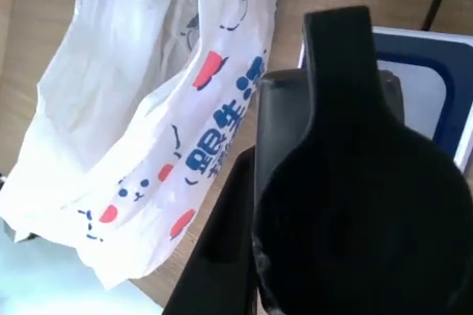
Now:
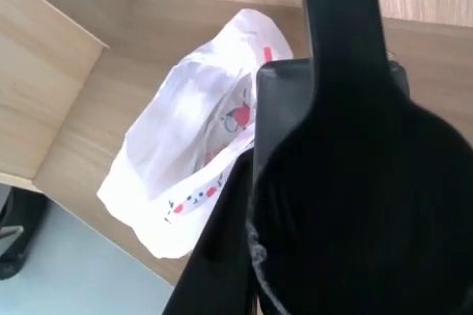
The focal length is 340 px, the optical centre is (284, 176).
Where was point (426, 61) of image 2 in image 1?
out of view
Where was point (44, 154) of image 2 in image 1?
out of view
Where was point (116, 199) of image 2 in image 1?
[38, 194]
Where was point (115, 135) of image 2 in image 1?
hidden
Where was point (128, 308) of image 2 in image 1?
hidden
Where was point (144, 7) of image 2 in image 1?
out of view
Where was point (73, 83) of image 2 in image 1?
out of view
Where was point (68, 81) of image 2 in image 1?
out of view
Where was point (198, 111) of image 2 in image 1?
[143, 25]
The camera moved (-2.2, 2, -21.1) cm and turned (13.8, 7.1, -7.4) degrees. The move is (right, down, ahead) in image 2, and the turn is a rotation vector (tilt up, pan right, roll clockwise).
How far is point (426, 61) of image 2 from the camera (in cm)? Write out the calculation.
Same point in image 1: out of view, so can't triangulate
Depth ≈ 44.5 cm
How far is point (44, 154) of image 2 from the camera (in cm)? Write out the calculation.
Same point in image 1: out of view, so can't triangulate
Depth ≈ 68.8 cm
